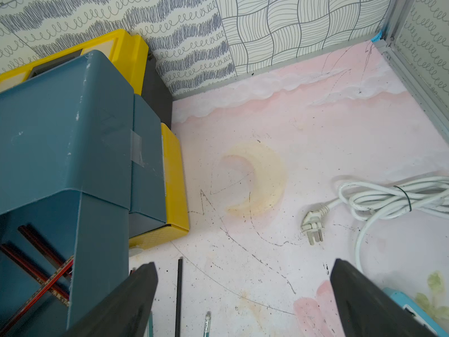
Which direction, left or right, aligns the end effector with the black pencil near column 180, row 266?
Left, no doubt.
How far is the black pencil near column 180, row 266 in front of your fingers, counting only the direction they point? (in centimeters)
15.9 cm ahead.
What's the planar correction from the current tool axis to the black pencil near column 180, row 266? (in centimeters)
You'd move 11.1 cm left and 20.9 cm down.
